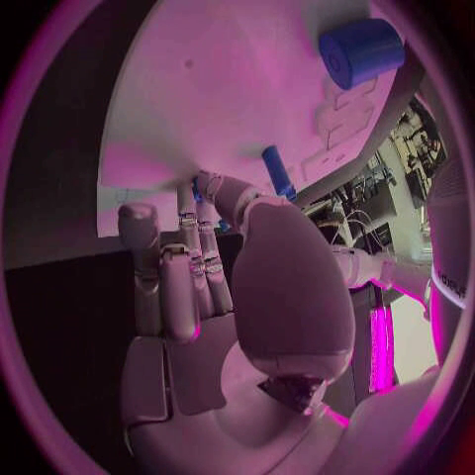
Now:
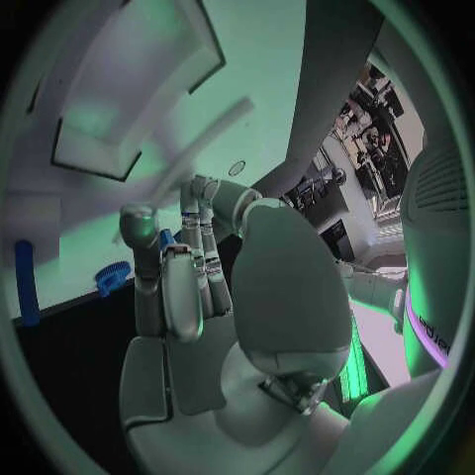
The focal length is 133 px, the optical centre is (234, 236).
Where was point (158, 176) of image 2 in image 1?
[316, 153]
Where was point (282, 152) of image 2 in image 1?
[356, 153]
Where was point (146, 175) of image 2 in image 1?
[314, 151]
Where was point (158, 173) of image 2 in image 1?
[317, 152]
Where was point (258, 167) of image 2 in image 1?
[343, 160]
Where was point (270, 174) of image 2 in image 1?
[344, 166]
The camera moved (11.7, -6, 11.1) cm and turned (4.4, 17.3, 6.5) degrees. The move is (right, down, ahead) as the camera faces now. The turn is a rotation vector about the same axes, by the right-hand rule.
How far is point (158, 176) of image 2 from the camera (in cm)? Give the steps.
Match in image 1: (316, 153)
Lens distortion: too large to triangulate
Estimated depth ≈ 9.1 cm
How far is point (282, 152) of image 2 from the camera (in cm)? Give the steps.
Match in image 1: (356, 153)
Lens distortion: too large to triangulate
Estimated depth ≈ 18.8 cm
